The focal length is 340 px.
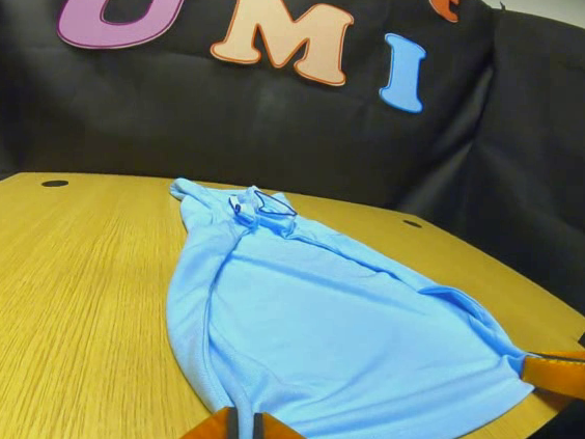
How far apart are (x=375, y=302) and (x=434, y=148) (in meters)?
0.757

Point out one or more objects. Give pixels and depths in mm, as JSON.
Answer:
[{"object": "light blue shirt", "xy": [313, 339], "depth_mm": 225}, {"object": "wooden table", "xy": [2, 319], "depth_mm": 154}]

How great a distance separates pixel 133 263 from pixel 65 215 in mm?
180

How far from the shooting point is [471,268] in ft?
1.829

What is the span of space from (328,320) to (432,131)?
2.732 ft

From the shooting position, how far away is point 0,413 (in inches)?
3.40

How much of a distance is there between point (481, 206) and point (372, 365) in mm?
785

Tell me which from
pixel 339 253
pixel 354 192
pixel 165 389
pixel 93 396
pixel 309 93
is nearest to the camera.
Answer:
pixel 93 396

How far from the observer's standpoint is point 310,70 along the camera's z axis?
72.2 cm

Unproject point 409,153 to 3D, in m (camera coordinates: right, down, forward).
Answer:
(0.327, -0.223, 0.886)

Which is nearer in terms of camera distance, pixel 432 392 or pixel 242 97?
pixel 432 392

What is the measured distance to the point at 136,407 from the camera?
0.421 ft

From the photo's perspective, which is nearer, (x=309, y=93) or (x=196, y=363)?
(x=196, y=363)

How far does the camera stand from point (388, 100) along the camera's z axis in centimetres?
81.3

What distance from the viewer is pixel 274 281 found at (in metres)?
0.305

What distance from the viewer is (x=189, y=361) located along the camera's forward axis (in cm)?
16.6

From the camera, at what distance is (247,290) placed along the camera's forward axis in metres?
0.277

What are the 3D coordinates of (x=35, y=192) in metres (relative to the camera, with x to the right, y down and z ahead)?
(-0.429, -0.079, 0.446)
